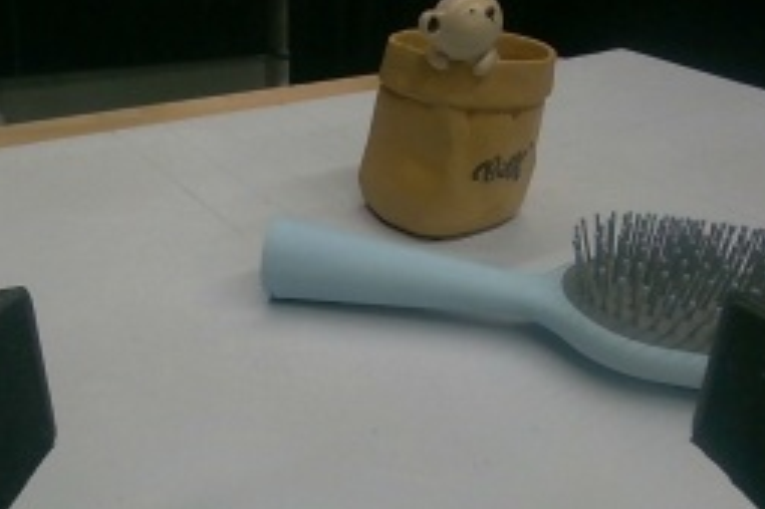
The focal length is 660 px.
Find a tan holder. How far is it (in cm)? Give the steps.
Pixel: (450, 155)
Edges: (434, 236), (469, 65)
Size in the image = √((469 − 434)² + (236 − 65)²) = 175 px
True size ≈ 7.2 cm
Distance from the camera = focal length × true size ÷ size in the image = 660 × 7.2 ÷ 175 = 27.2 cm
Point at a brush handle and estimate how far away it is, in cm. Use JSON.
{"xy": [323, 266], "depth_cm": 23.8}
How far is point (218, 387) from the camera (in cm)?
21.1
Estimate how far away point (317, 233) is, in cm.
24.1
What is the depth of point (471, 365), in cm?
22.8
